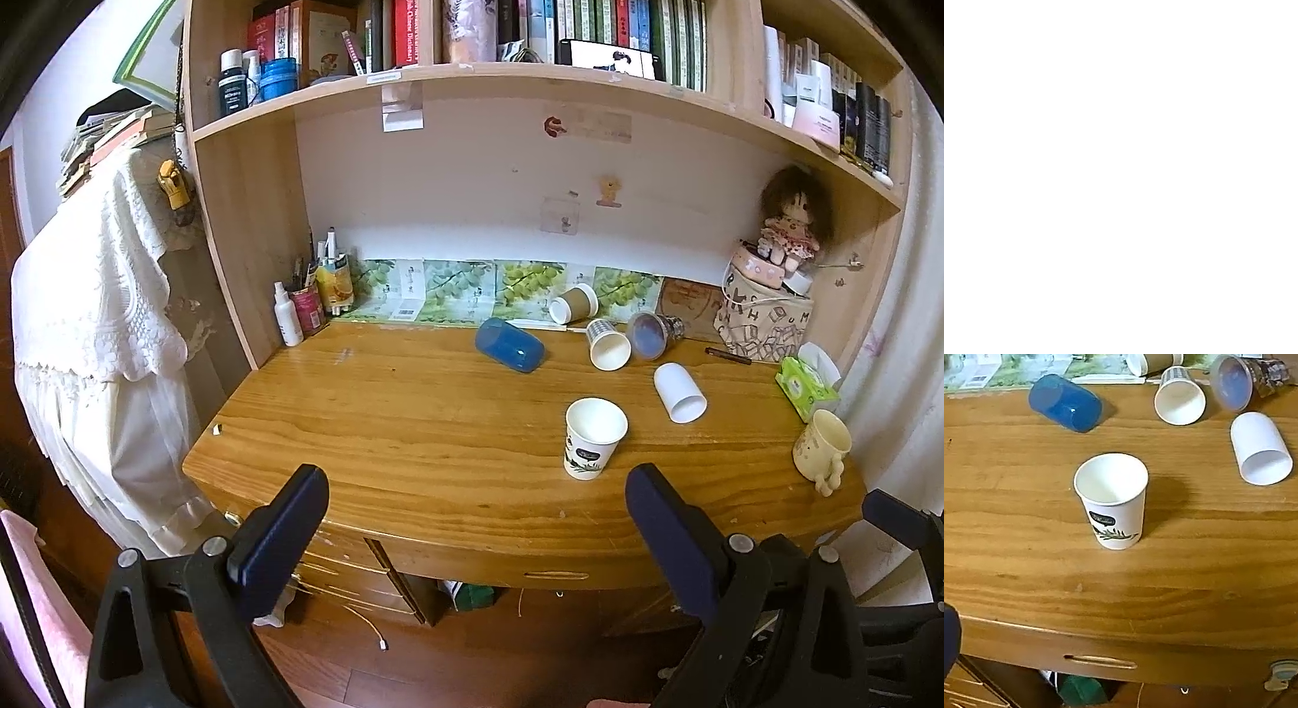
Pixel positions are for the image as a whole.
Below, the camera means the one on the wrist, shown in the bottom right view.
Which one is less deep in the scene, the blue cup @ (1065, 404) or the white cup @ (1259, 450)?
The white cup
Does the blue cup @ (1065, 404) surpass 3 inches in width? (Y/N)
N
Tell me if the patterned paper cup @ (1180, 395) would slide into a 1 inch opening without touching the sides. (Y/N)
N
Estimate how far the patterned paper cup @ (1180, 395) lies from the white cup @ (1259, 450) in the physical scene.
6.6 inches
